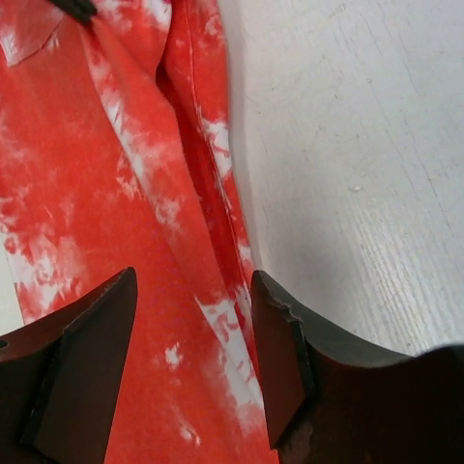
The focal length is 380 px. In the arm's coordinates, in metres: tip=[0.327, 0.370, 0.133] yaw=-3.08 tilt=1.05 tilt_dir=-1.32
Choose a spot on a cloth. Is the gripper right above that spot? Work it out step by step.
Cloth: at (124, 105)
Spot straight below the gripper: (246, 283)
Offset right in the picture ≈ -0.071 m
Offset up in the picture ≈ 0.113 m
Picture right, in the arm's axes = (cos(yaw), sin(yaw)) = (cos(-3.08), sin(-3.08)) = (-0.998, -0.062)
Picture up, in the arm's axes = (-sin(yaw), cos(yaw)) = (0.062, -0.998)
Move = offset right * picture right + offset up * picture up = -0.071 * (-0.998, -0.062) + 0.113 * (0.062, -0.998) = (0.078, -0.108) m
New position = tip + move = (0.327, 0.370) + (0.078, -0.108) = (0.405, 0.262) m
Distance to move = sqrt(0.078^2 + (-0.108)^2) = 0.133 m
Lined up (within 0.02 m)? 0.133 >= 0.02, so no
